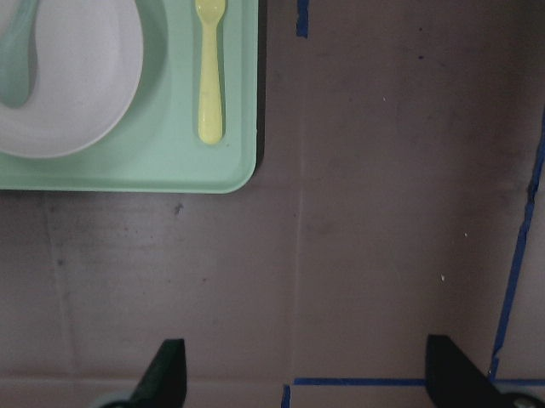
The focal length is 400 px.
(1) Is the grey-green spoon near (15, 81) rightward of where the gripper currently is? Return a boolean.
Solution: False
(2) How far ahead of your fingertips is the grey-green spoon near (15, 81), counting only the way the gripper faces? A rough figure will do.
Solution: Approx. 21 cm.
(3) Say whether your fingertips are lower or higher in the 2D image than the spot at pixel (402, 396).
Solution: Higher.
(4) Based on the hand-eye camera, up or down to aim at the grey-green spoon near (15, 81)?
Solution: Up.
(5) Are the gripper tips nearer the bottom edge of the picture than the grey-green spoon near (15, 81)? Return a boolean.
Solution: True.
